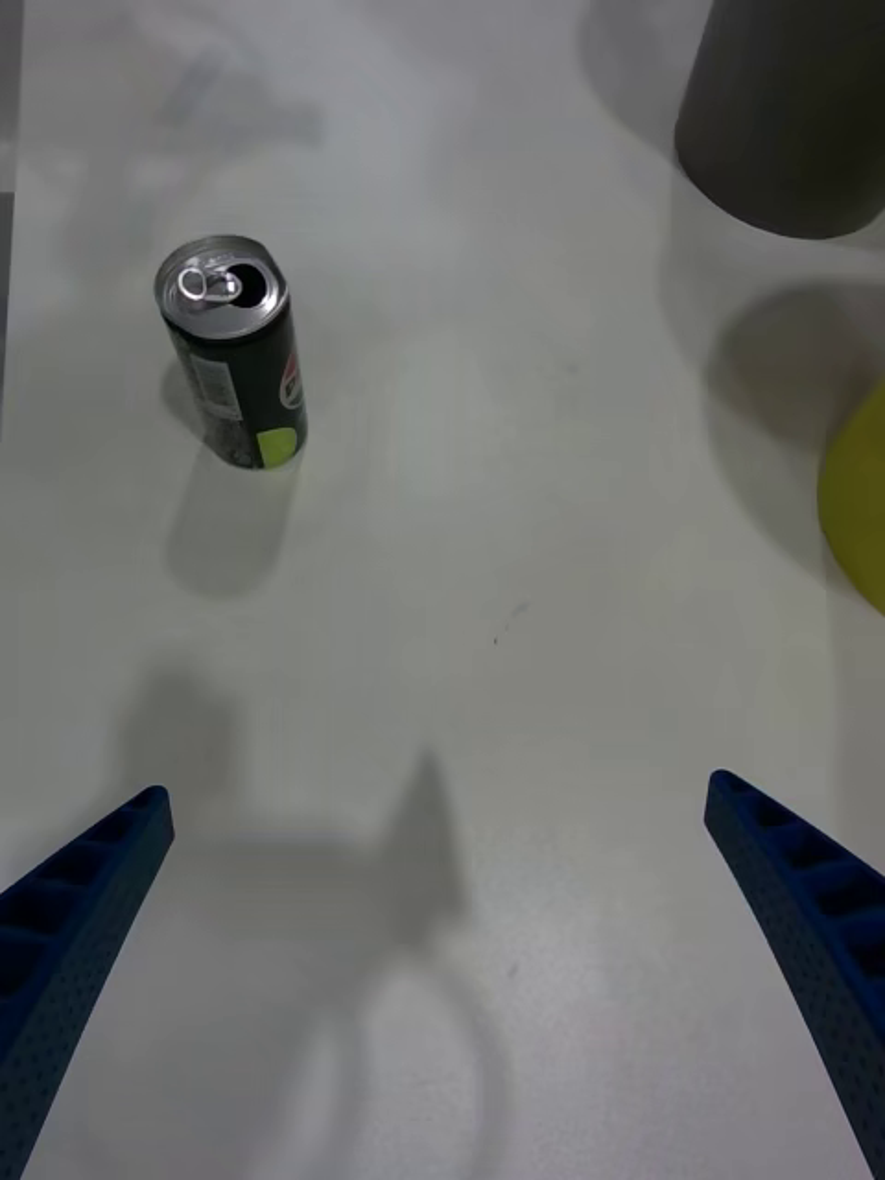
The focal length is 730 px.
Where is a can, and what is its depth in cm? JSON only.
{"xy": [229, 318], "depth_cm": 27.9}
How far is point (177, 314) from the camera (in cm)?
27.7
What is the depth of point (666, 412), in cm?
41.0
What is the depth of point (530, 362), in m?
0.411
